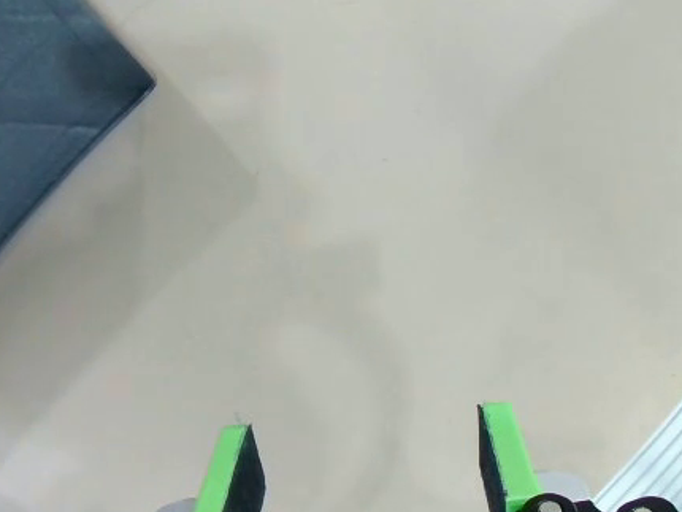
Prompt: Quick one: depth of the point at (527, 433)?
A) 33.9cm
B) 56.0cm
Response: A)

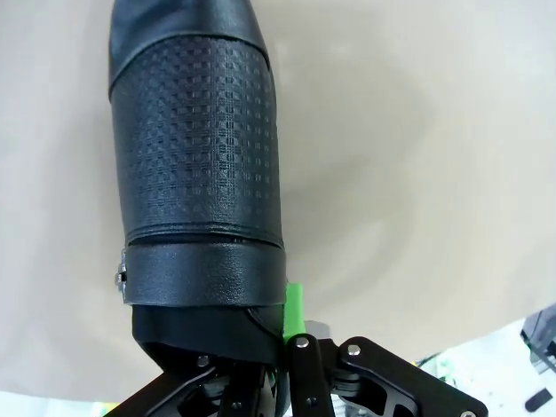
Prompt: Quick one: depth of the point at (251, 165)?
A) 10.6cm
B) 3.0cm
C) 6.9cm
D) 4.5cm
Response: A)

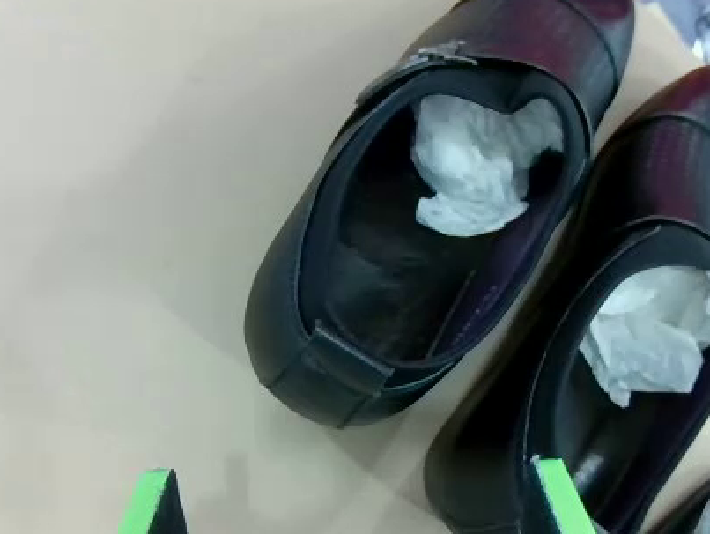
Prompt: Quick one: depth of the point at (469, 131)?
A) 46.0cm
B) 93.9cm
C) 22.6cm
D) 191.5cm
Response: C)

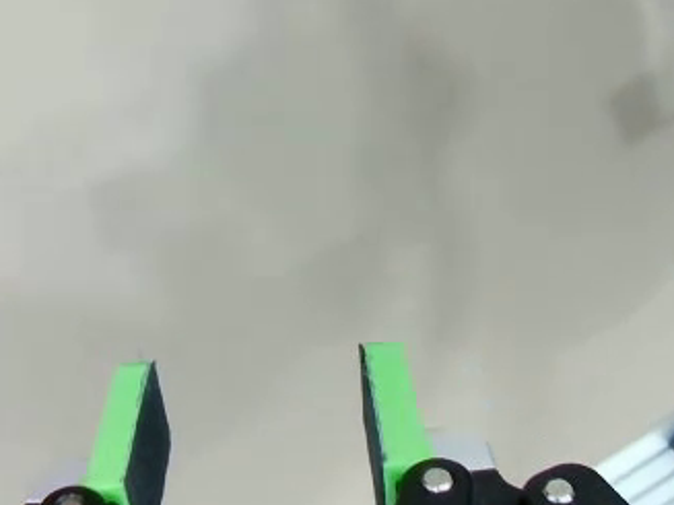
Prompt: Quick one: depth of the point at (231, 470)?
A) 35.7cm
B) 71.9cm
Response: A)

